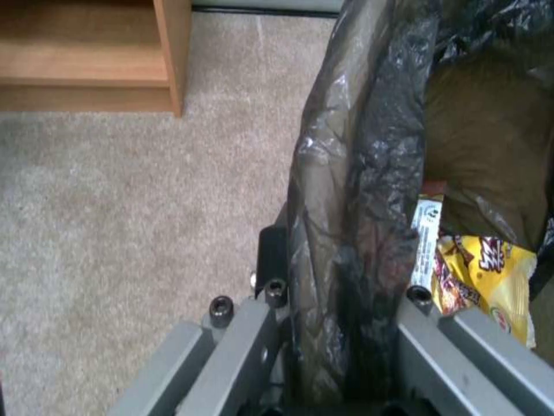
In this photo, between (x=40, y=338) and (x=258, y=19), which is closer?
(x=40, y=338)

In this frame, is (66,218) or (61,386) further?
(66,218)

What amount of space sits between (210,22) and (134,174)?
440mm

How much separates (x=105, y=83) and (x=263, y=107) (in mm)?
330

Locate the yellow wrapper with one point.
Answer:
[485,277]

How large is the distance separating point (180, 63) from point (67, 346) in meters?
0.465

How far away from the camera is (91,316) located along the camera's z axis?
431mm

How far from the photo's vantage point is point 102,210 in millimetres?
512

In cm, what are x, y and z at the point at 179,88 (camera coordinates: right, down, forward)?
(-21.2, -19.8, 61.6)

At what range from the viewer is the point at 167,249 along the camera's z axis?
19.34 inches

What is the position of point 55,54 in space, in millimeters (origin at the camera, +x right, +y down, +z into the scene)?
(-454, -238, 572)

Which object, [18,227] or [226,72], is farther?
[226,72]

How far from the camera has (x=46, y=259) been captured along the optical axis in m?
0.462

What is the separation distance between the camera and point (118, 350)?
415 millimetres

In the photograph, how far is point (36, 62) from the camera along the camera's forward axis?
0.556 metres

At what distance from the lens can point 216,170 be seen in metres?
0.577

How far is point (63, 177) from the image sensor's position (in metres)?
0.533

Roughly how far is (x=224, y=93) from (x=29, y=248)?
0.443 m
